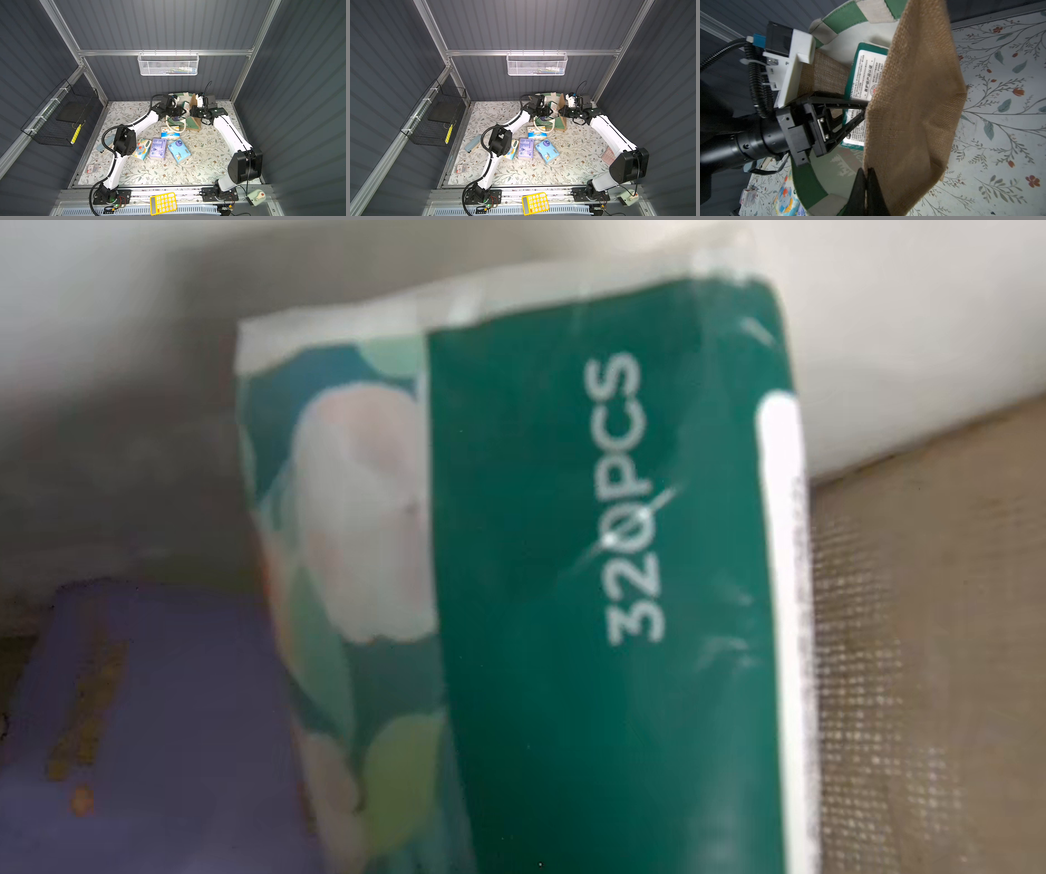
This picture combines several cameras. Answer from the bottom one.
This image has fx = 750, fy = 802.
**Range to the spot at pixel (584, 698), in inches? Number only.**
2.3

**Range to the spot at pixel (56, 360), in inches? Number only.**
3.4

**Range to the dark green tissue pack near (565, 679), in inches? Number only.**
2.3

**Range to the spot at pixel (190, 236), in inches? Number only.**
2.9

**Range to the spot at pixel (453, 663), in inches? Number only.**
2.5

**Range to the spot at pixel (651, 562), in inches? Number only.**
2.3

